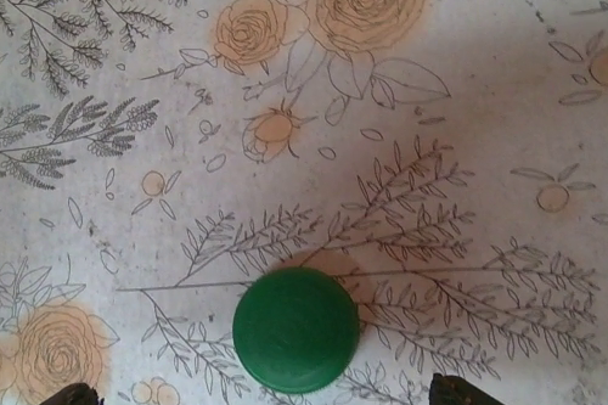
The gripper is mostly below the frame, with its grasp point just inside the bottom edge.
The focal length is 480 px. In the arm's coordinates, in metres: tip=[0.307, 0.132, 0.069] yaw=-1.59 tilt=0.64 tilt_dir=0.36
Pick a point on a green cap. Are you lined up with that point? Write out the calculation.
Green cap: pixel (297, 326)
Going straight down, the gripper lands at: (305, 370)
Error right in the picture: about -0.002 m
Error up in the picture: about 0.013 m
Picture right, in the arm's axes = (cos(yaw), sin(yaw)) = (cos(-1.59), sin(-1.59)) = (-0.019, -1.000)
Picture up, in the arm's axes = (-sin(yaw), cos(yaw)) = (1.000, -0.019)
Move = error right * picture right + error up * picture up = -0.002 * (-0.019, -1.000) + 0.013 * (1.000, -0.019) = (0.013, 0.002) m
Target = tip + move = (0.307, 0.132) + (0.013, 0.002) = (0.320, 0.134) m
Distance to move = sqrt(0.013^2 + 0.002^2) = 0.013 m
Lined up (within 0.02 m)? 0.013 < 0.02, so yes
